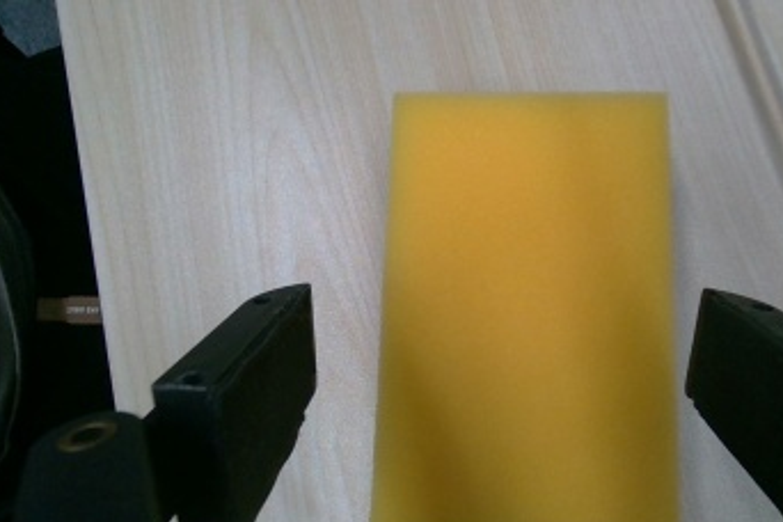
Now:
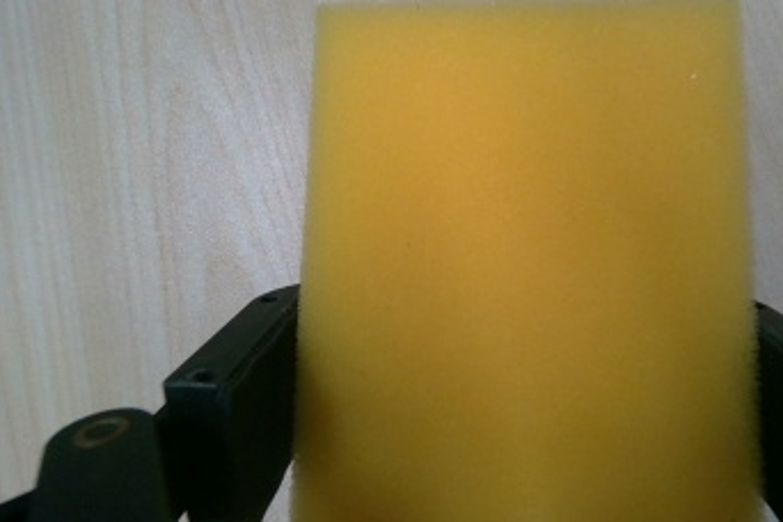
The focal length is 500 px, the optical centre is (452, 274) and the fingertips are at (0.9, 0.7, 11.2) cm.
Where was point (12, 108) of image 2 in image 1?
[152, 149]
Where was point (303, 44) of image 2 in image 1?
[367, 105]
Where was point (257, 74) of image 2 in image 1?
[334, 127]
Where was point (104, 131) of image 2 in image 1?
[219, 168]
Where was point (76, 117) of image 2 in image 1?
[199, 157]
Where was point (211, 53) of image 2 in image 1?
[300, 111]
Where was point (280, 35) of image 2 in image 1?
[350, 97]
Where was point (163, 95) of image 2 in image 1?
[264, 143]
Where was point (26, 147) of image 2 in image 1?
[161, 178]
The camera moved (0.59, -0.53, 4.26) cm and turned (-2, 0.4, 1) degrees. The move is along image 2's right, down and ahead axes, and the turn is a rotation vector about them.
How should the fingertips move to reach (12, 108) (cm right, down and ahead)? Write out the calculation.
Same point in image 1: (152, 149)
Lens distortion: small
Corrected for the turn = (152, 149) rotated by (2, -0.4, -1) degrees = (142, 135)
Shift in x = 142 - 12 = 130 px
Pixels from centre = 142 - 452 = -310 px
Depth = (focal length · move right - pixels from centre · move ahead) / shift = (500 · 0.59 - (-310) · 4.26) / 130 = (295 - (-1320.6)) / 130 = 1615.6 / 130 = 12.4 cm
Right of the camera = (x - centre x) · depth / focal length = (12 - 452) · 12.4 / 500 = -10.9 cm
Down from the camera = (y - centre y) · depth / focal length = (108 - 274) · 12.4 / 500 = -4.1 cm
Offset = (right, down, depth) - fingertips = (-10.9, -4.1, 12.4) - (0.9, 0.7, 11.2) = (-11.8, -4.8, 1.2) cm
Would the fingertips close on that exact spot? no
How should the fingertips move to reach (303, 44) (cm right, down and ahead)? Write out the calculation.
Same point in image 1: (367, 105)
Lens distortion: small
Corrected for the turn = (367, 105) rotated by (2, -0.4, -1) degrees = (359, 87)
Shift in x = 359 - 303 = 56 px
Pixels from centre = 359 - 452 = -93 px
Depth = (focal length · move right - pixels from centre · move ahead) / shift = (500 · 0.59 - (-93) · 4.26) / 56 = (295 - (-396.18)) / 56 = 691.18 / 56 = 12.3 cm
Right of the camera = (x - centre x) · depth / focal length = (303 - 452) · 12.3 / 500 = -3.7 cm
Down from the camera = (y - centre y) · depth / focal length = (44 - 274) · 12.3 / 500 = -5.7 cm
Offset = (right, down, depth) - fingertips = (-3.7, -5.7, 12.3) - (0.9, 0.7, 11.2) = (-4.6, -6.4, 1.1) cm
Would the fingertips close on that exact spot? no
